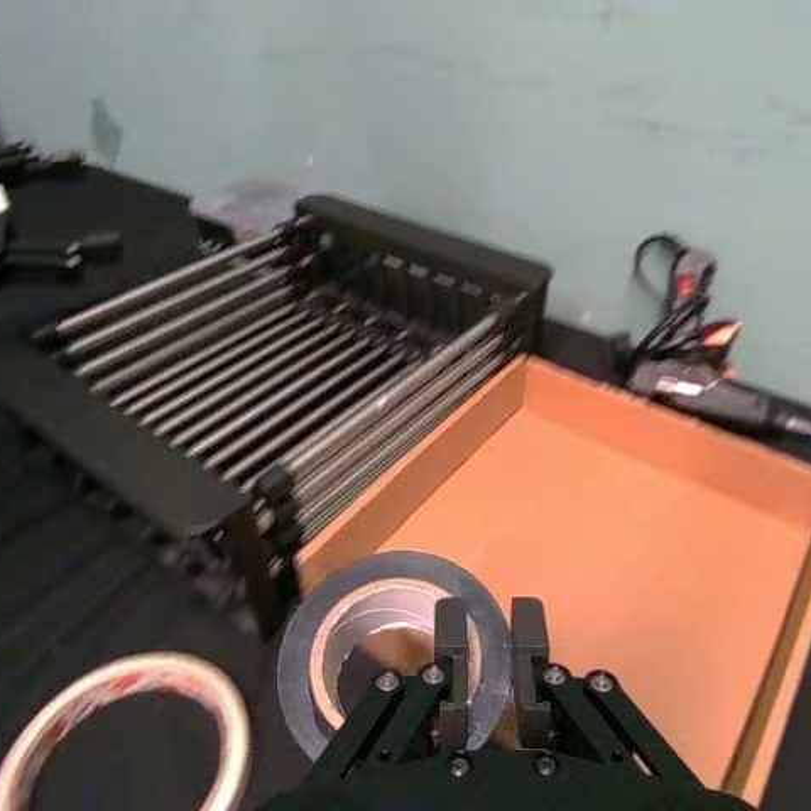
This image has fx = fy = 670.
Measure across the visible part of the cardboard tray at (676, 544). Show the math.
Actual size: about 20.3 cm
Edge pixels: (384, 475), (809, 645)
Size in the image = sqrt((809 - 384)^2 + (645 - 475)^2) = 458 px
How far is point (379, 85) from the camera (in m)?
0.528
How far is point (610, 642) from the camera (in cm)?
30.9
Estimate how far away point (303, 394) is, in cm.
44.4
